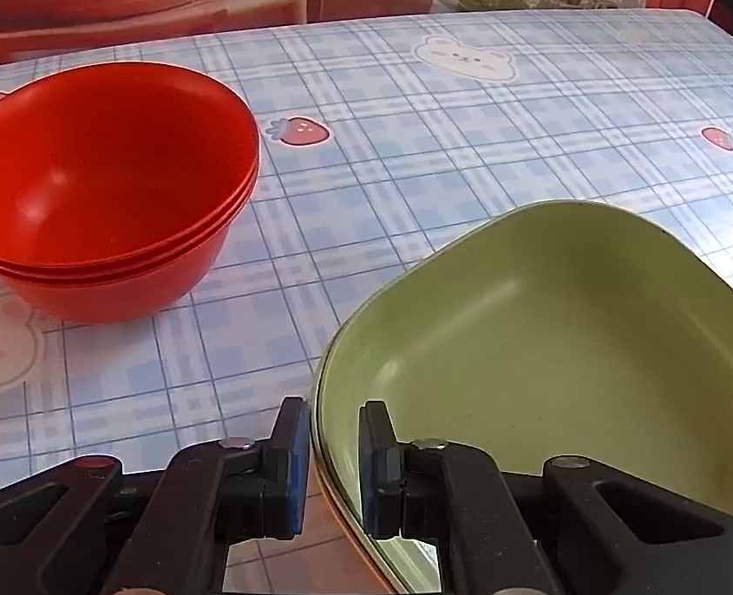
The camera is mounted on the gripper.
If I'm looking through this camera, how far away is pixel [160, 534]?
73 mm

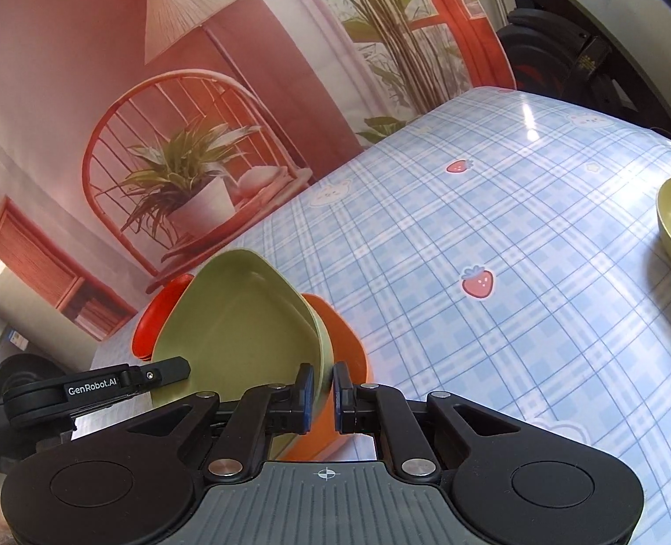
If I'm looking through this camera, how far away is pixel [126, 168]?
519 mm

